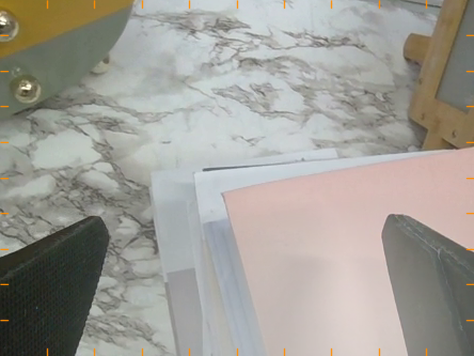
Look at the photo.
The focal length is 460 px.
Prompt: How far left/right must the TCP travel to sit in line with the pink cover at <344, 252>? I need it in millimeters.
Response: About 40 millimetres right.

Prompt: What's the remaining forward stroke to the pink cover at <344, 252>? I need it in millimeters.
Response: Approx. 15 millimetres.

